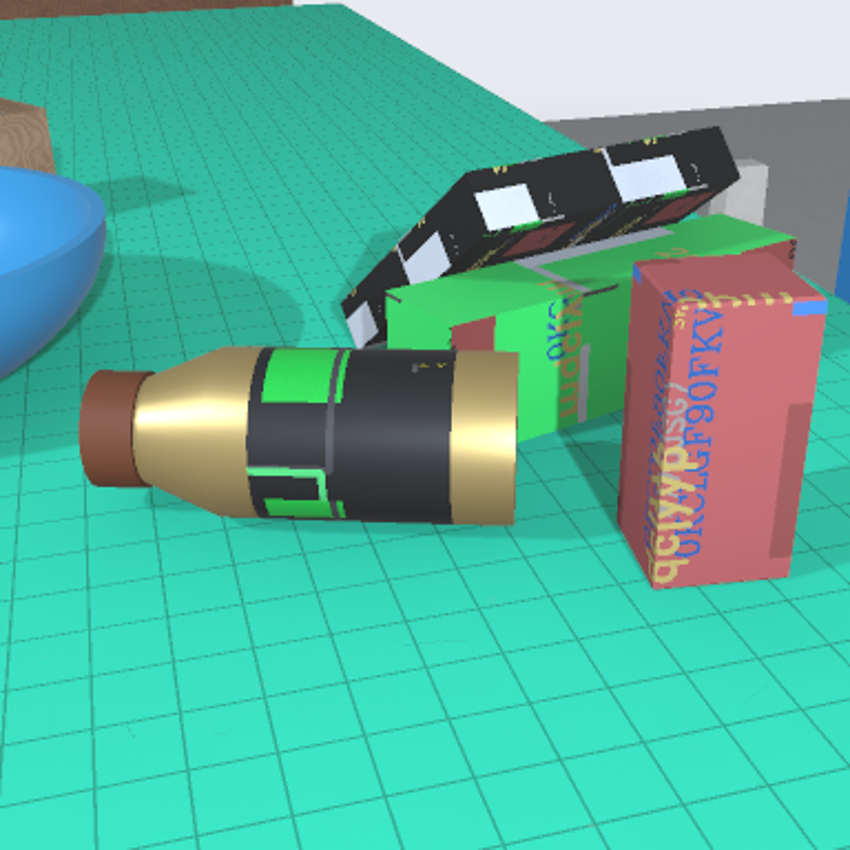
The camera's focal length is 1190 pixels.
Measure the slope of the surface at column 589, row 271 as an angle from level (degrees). 0
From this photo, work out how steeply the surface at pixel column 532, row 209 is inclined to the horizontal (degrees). 53
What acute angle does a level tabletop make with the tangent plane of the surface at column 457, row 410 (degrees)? 46
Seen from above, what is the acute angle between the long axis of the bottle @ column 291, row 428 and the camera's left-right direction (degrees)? 5
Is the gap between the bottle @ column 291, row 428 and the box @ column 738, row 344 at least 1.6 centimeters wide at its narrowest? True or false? true
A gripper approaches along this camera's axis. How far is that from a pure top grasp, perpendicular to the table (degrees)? 64
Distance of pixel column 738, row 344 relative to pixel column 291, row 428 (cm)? 10.3
